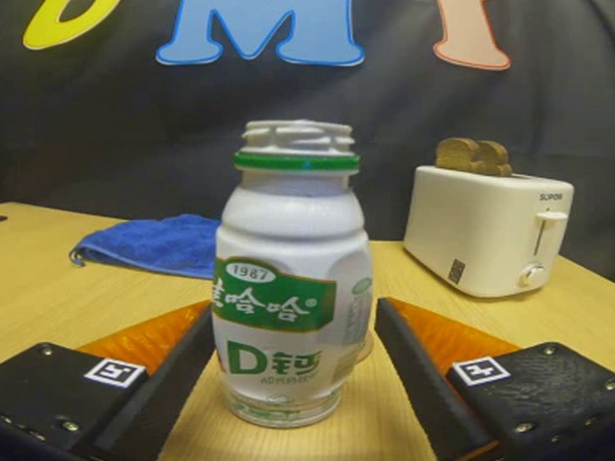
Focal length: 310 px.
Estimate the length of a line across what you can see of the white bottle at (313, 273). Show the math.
Actual span ≈ 5.4 cm
Endpoints: (214, 273), (371, 273)
Apparent span = 371 - 214 = 157 px
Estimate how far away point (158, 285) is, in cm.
29.4
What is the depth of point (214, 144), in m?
0.48
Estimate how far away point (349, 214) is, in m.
0.10
